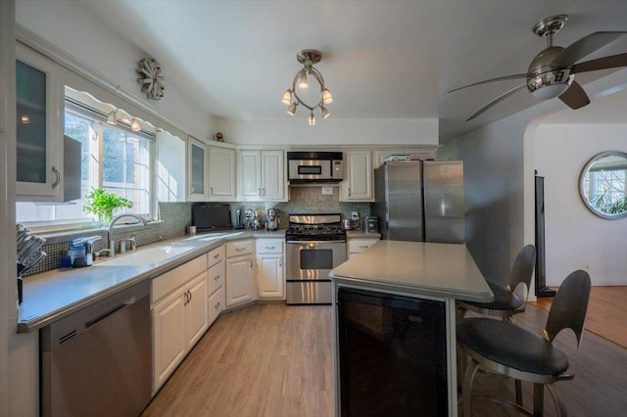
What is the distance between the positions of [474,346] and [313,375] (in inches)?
47.8

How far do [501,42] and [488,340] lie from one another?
80.1 inches

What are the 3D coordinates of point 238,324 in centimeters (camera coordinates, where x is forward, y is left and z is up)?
(274, 81, -126)

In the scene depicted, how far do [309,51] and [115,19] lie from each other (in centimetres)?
128

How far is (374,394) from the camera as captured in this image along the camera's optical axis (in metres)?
1.21

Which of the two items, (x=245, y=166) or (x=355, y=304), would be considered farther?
(x=245, y=166)

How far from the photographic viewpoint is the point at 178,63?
2141 millimetres

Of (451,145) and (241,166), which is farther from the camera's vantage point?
(451,145)

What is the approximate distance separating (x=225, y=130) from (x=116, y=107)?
6.05 feet

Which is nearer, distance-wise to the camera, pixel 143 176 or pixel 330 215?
pixel 143 176

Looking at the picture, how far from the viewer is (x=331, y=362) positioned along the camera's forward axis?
205 cm

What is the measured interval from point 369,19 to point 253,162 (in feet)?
7.68

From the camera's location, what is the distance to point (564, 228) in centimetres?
381

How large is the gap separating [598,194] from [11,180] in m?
6.12

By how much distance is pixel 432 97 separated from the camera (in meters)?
2.83

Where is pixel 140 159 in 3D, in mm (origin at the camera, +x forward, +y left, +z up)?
(2658, 1816, 520)

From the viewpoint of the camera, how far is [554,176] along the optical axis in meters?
3.83

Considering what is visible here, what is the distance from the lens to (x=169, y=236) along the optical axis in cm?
293

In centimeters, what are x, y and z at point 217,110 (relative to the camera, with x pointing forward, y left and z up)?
(323, 123, 126)

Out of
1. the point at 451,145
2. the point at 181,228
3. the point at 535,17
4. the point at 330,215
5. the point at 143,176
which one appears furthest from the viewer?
the point at 451,145

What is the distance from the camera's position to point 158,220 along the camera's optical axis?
2.75 metres

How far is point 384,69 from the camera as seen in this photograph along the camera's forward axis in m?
2.25

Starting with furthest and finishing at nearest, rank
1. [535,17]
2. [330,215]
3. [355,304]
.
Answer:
1. [330,215]
2. [535,17]
3. [355,304]
